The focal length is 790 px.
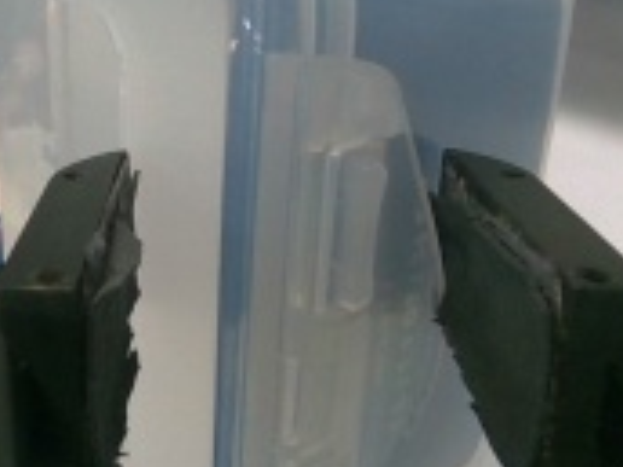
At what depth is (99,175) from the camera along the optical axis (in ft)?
0.302

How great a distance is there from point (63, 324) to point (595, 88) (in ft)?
0.652

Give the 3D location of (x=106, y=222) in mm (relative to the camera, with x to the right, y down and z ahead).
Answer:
(-23, -1, 85)

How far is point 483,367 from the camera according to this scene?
0.093m

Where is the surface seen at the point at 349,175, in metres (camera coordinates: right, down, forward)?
(0.004, -0.007, 0.090)

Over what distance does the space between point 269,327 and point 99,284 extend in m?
0.023

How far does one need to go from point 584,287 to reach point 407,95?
0.037m

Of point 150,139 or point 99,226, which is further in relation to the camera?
point 150,139

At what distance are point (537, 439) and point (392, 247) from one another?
1.14 inches

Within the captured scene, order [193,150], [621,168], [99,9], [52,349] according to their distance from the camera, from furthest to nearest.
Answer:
[621,168] > [99,9] > [193,150] > [52,349]

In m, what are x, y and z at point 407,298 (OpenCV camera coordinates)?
(0.012, 0.009, 0.109)

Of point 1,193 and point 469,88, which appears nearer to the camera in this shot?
point 469,88

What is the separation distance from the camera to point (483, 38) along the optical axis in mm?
110

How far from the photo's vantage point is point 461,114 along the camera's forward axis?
11.3cm

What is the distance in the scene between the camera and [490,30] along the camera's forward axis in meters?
0.111

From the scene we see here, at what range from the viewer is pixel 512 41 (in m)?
0.118

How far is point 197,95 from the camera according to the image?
93 mm

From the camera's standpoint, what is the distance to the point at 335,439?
10.3 centimetres

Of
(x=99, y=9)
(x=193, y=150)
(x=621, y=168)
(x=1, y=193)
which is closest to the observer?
(x=193, y=150)

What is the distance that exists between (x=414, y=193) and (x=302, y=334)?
0.074 feet

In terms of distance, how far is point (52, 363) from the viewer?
0.070 metres

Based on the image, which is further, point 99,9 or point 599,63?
point 599,63

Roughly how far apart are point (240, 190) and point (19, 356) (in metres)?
0.030
